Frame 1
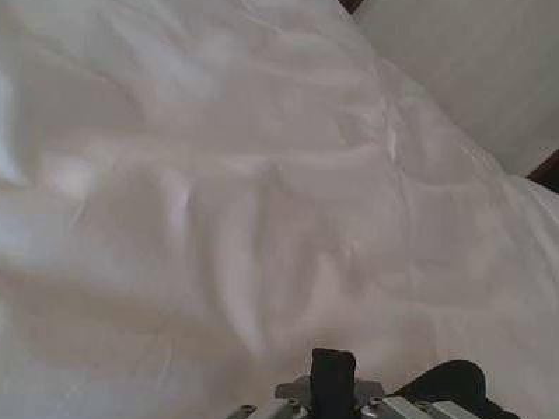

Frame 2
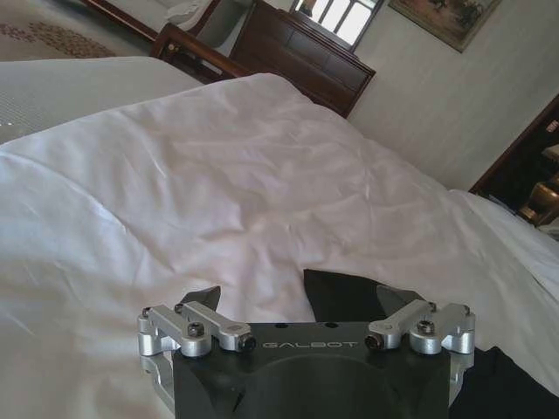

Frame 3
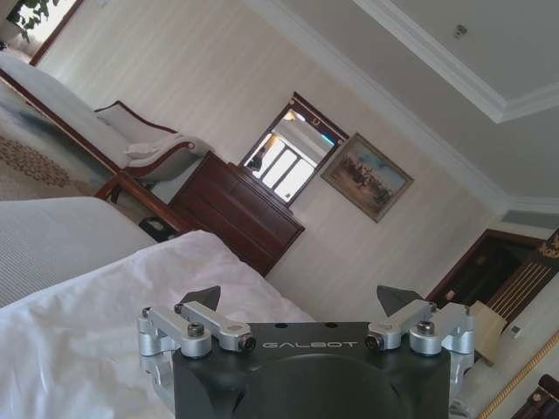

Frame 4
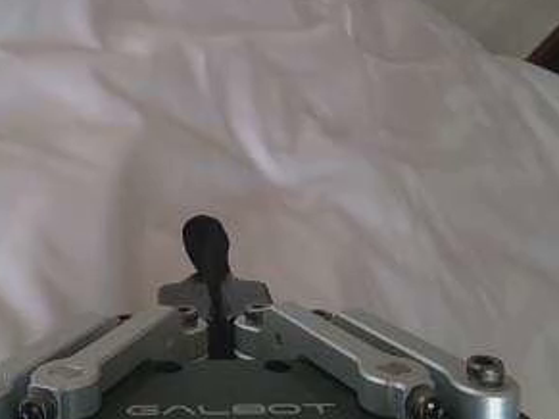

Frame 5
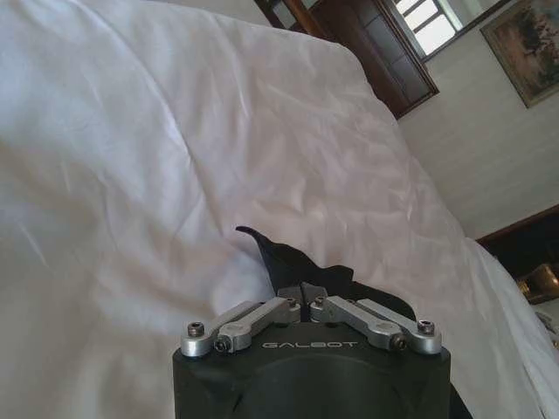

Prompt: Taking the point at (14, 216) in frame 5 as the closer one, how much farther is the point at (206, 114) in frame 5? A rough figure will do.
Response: 12 centimetres

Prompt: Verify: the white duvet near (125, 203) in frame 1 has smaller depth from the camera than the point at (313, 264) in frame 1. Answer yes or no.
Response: yes

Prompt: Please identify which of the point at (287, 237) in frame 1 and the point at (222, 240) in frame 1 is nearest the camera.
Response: the point at (222, 240) in frame 1

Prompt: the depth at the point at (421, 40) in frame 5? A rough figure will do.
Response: 300 centimetres

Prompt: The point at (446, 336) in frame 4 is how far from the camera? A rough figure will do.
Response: 40 centimetres

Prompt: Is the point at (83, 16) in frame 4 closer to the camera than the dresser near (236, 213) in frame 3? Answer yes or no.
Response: yes

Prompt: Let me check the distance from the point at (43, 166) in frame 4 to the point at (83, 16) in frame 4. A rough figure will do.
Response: 13 centimetres

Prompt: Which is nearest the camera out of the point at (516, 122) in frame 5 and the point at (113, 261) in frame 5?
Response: the point at (113, 261) in frame 5

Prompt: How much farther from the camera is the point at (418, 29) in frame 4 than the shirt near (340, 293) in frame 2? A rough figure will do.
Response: 67 centimetres

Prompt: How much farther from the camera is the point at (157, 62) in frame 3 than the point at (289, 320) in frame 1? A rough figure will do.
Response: 340 centimetres

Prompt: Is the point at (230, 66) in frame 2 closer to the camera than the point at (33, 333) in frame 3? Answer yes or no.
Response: no

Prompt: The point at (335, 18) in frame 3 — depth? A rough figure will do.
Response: 301 centimetres

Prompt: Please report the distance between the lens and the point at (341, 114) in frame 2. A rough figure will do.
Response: 308 centimetres

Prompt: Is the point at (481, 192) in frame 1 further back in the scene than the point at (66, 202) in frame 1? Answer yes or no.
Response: yes

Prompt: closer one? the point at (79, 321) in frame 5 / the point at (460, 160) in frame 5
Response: the point at (79, 321) in frame 5

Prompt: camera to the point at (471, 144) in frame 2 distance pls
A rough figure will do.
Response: 343 centimetres

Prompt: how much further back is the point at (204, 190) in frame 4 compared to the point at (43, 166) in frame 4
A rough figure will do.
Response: 7 centimetres

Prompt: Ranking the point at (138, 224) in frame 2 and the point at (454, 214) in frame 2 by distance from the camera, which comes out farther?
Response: the point at (454, 214) in frame 2

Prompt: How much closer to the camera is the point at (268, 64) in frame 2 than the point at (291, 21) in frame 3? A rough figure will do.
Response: 55 centimetres

